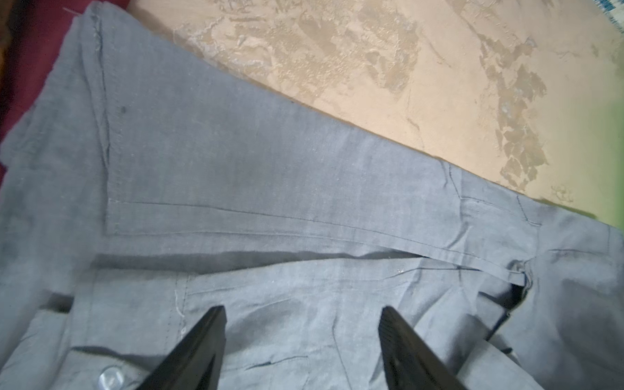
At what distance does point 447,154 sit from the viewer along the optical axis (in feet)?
0.808

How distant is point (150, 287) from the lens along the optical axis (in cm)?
12.4

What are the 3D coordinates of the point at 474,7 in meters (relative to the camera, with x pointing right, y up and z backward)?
(0.183, 0.199, -0.266)

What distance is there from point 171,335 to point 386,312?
0.387ft

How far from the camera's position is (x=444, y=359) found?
226 millimetres

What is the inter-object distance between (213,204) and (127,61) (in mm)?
88

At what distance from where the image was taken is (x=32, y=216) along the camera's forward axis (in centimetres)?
10.7

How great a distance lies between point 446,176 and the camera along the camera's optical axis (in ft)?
0.762

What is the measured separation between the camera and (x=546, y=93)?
314 millimetres

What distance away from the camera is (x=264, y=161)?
0.549 feet

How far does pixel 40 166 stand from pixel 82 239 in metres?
0.039

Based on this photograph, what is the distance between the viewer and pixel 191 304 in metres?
0.134

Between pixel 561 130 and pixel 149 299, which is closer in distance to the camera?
pixel 149 299

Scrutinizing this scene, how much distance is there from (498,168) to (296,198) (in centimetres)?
24.9

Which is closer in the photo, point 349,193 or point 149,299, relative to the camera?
point 149,299

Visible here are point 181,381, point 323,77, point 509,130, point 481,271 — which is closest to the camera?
point 181,381

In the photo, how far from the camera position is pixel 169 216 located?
0.137 metres

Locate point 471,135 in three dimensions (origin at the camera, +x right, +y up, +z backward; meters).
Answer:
(0.173, 0.061, -0.260)

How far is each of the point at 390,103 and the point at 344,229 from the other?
12.0 centimetres

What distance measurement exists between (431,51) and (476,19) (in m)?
0.084

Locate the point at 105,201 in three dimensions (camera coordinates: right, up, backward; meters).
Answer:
(-0.112, -0.003, -0.121)

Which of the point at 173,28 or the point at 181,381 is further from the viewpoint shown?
the point at 173,28

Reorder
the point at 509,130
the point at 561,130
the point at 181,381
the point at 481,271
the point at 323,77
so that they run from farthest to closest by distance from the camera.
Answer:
the point at 561,130 > the point at 509,130 > the point at 481,271 > the point at 323,77 > the point at 181,381
